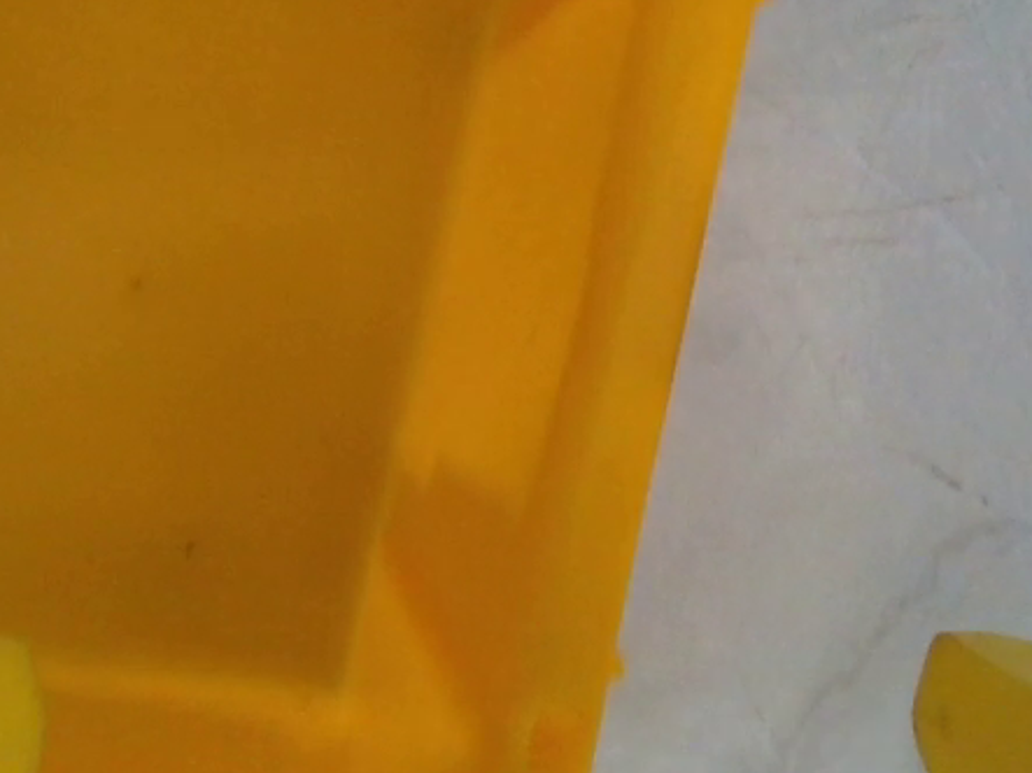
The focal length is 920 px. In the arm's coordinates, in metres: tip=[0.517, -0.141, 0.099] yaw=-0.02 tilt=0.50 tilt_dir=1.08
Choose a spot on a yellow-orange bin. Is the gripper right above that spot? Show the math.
Yellow-orange bin: pixel (234, 140)
Going straight down, the gripper lands at: (468, 666)
Offset right in the picture: about -0.024 m
Offset up in the picture: about 0.068 m
Picture right, in the arm's axes = (cos(yaw), sin(yaw)) = (cos(-0.02), sin(-0.02)) = (1.000, -0.020)
Picture up, in the arm's axes = (-sin(yaw), cos(yaw)) = (0.020, 1.000)
Move = offset right * picture right + offset up * picture up = -0.024 * (1.000, -0.020) + 0.068 * (0.020, 1.000) = (-0.023, 0.068) m
Goal = tip + move = (0.517, -0.141) + (-0.023, 0.068) = (0.494, -0.073) m
Length of the move = sqrt((-0.023)^2 + 0.068^2) = 0.072 m
Lined up (within 0.02 m)? 0.072 >= 0.02, so no
